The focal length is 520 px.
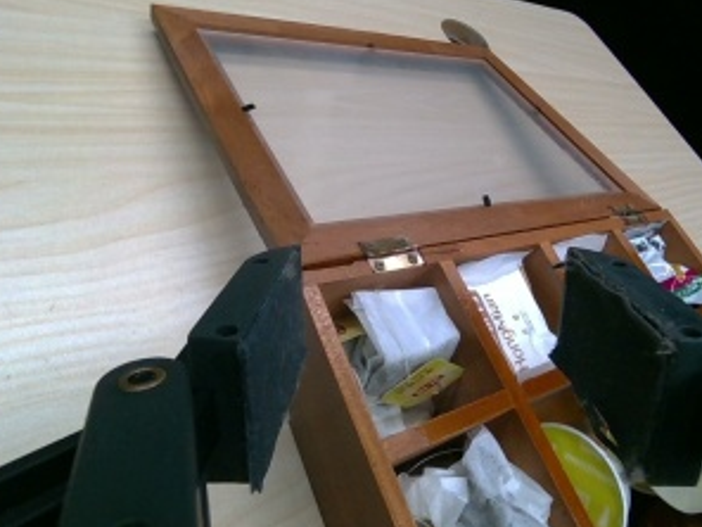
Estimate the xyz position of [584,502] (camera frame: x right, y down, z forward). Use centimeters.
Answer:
(8.4, 8.6, 17.9)

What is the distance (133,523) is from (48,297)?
172 mm

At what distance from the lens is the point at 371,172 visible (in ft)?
0.981

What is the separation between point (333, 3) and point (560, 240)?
257 millimetres

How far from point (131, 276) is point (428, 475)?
0.136 m

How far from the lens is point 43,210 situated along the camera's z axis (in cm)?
21.2

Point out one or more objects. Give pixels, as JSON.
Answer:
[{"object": "glass-paned lid", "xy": [387, 119]}]

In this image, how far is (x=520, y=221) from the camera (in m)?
0.247

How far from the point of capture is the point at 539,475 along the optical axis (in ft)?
0.572

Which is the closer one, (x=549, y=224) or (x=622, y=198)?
(x=549, y=224)

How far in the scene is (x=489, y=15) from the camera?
0.491 m

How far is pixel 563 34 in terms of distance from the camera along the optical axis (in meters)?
0.544

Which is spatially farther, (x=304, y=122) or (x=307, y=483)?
(x=304, y=122)

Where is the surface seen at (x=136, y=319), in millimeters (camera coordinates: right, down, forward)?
(-81, 21, 202)

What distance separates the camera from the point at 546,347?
0.225 meters

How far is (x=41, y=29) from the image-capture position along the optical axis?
10.31 inches

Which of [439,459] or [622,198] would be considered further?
[622,198]

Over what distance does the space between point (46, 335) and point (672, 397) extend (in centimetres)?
19.2
